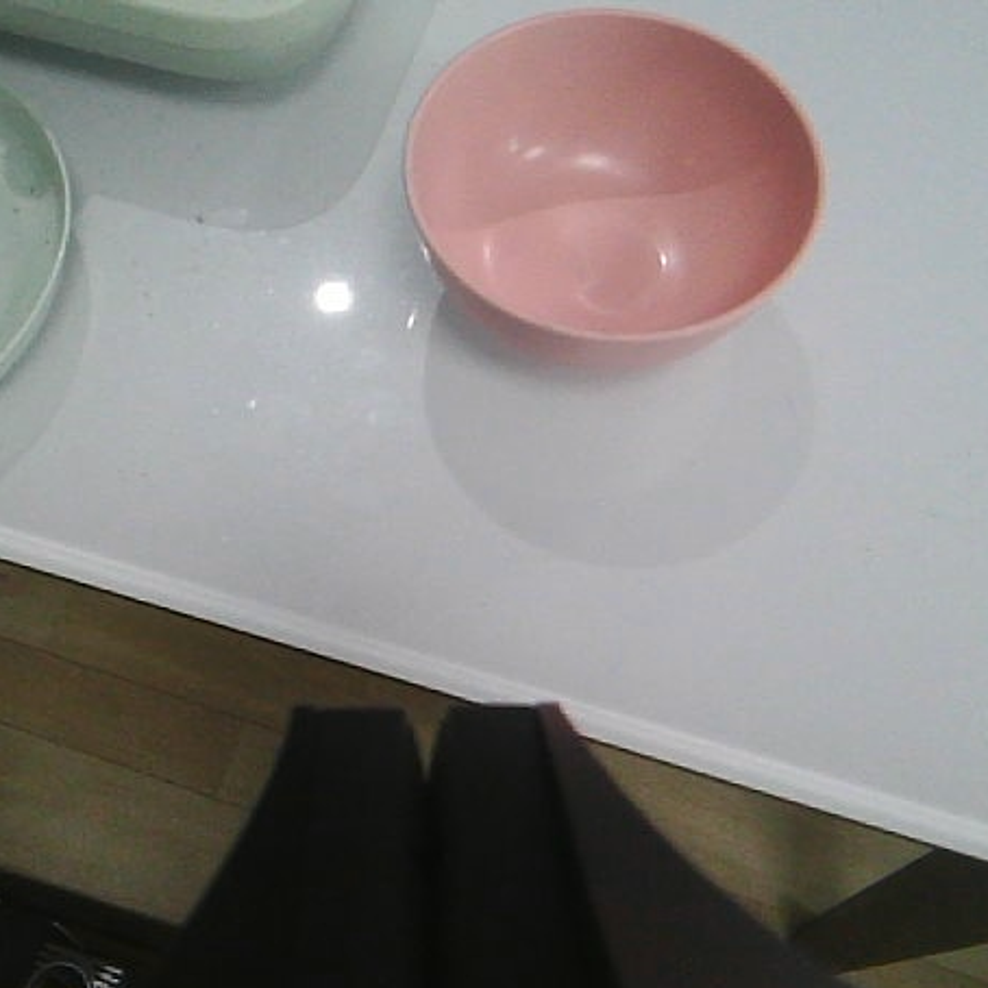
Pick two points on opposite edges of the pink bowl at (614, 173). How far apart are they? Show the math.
True size: about 13.3 cm
Edges: (405, 180), (821, 180)
Size in the image = 821 - 405 = 416 px
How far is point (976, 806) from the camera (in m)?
0.321
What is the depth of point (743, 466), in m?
0.367
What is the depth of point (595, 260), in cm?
38.6
